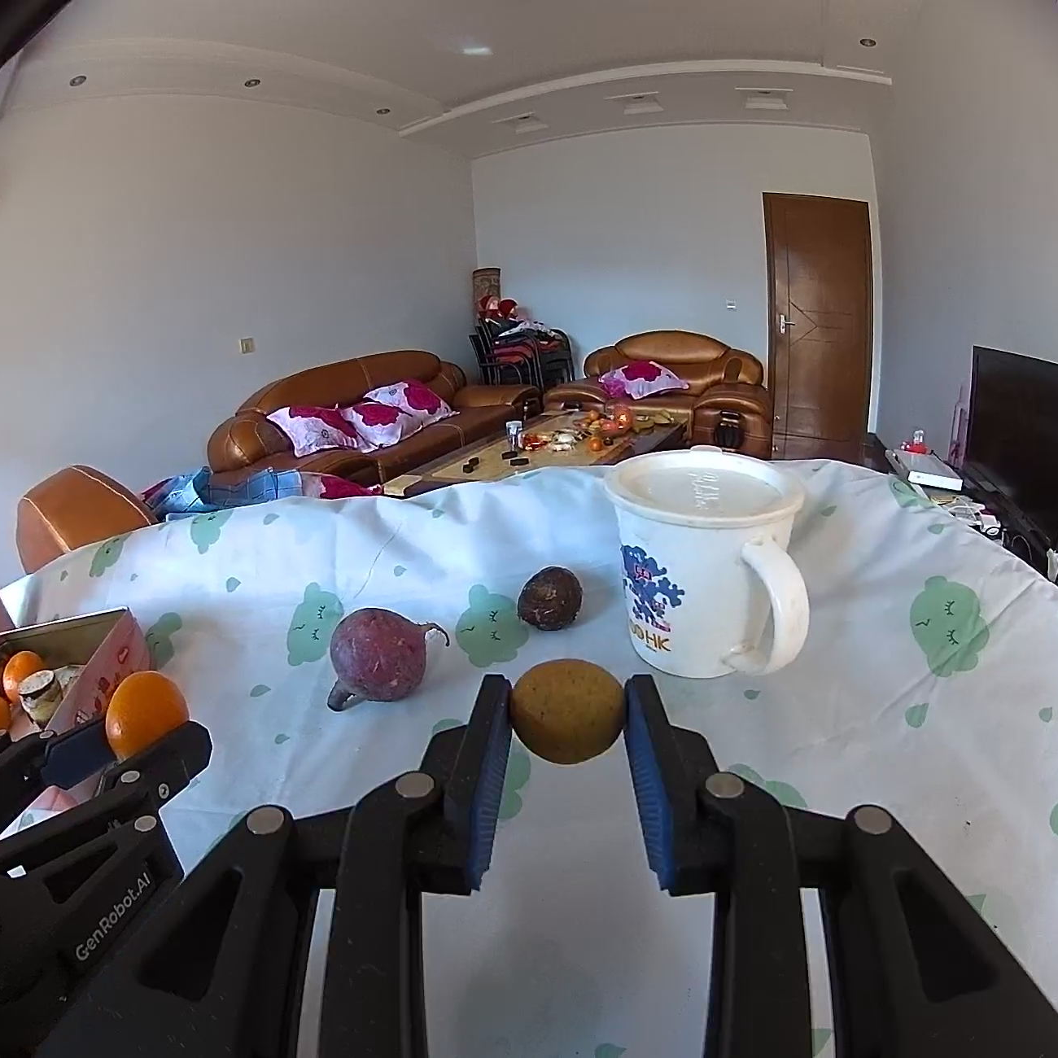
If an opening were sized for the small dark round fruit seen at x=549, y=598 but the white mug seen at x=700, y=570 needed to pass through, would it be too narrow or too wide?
too narrow

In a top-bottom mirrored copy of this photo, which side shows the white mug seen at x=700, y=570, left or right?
right

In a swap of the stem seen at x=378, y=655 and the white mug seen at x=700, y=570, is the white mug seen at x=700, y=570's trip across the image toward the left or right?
left

